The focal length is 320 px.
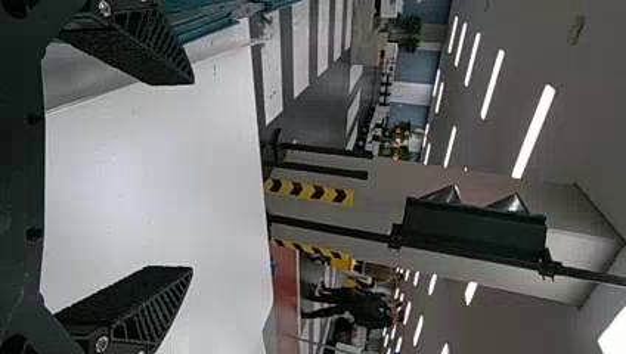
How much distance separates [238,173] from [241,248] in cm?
18.5

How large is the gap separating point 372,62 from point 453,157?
336.0 centimetres

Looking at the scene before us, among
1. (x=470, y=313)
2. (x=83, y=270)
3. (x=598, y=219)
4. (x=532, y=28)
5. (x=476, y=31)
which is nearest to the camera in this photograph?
(x=83, y=270)

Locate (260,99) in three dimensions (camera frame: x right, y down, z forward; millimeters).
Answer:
(-413, -599, 2520)

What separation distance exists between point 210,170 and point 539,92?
4511 millimetres

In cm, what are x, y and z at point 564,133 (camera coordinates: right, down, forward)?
(250.0, -41.9, 315.1)

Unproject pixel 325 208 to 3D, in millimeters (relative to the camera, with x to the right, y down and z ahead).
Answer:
(108, 289, 2788)

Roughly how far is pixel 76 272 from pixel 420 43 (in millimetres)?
15530

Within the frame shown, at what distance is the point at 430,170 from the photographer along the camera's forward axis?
302.8cm

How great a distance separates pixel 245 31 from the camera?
0.59 m

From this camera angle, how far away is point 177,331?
0.53 m

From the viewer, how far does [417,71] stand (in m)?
14.41

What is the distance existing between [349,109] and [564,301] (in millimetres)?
5490

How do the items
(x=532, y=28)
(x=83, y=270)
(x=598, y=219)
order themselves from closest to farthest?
(x=83, y=270) → (x=598, y=219) → (x=532, y=28)

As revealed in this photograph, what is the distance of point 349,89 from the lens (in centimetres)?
682.0

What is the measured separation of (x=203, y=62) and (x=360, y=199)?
90.01 inches

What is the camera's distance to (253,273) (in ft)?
2.67

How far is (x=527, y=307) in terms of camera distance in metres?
3.27

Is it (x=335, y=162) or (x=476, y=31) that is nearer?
(x=335, y=162)

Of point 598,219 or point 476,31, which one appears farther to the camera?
point 476,31

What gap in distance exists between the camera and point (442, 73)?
12.20m

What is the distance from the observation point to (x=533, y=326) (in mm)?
3093
